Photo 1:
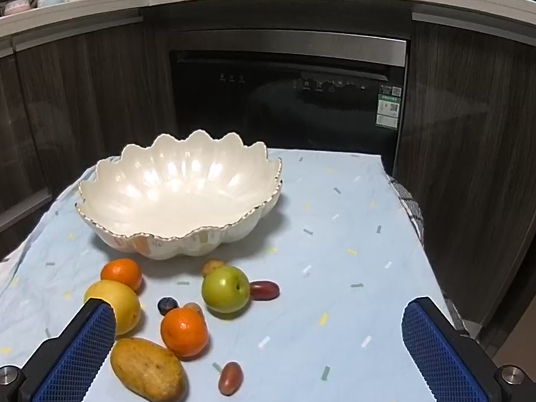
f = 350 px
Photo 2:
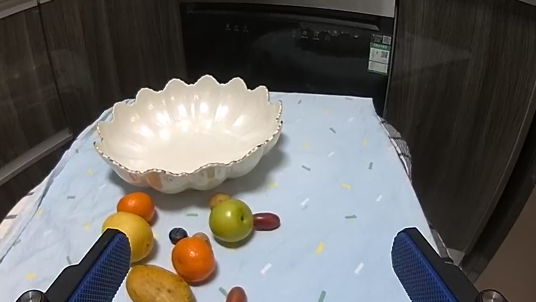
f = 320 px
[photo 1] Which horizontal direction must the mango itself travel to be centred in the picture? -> right
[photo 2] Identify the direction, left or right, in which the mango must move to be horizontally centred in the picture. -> right
